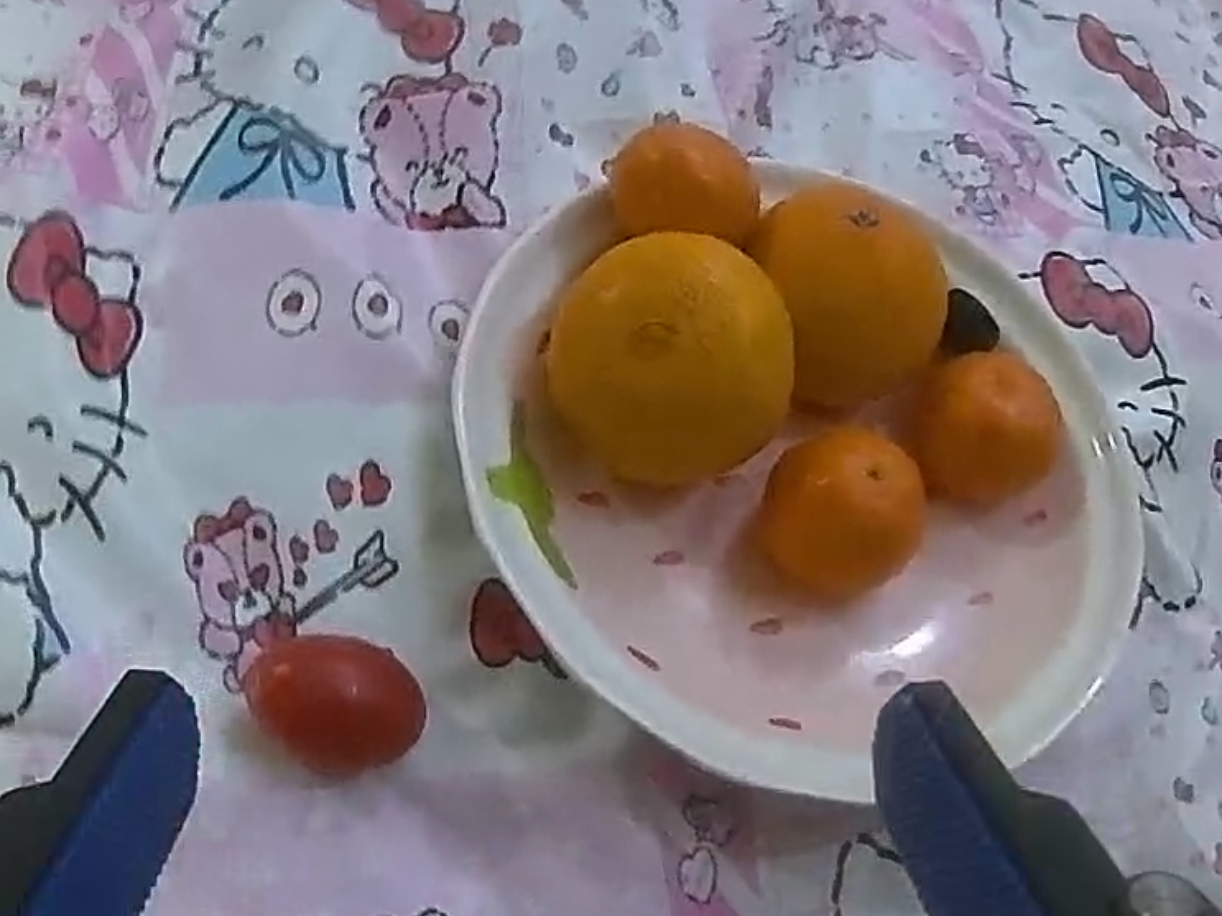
The width across the small red tomato at <339, 699> works out to 4 cm.
The camera sees the small red tomato at <339, 699> at a depth of 20 cm.
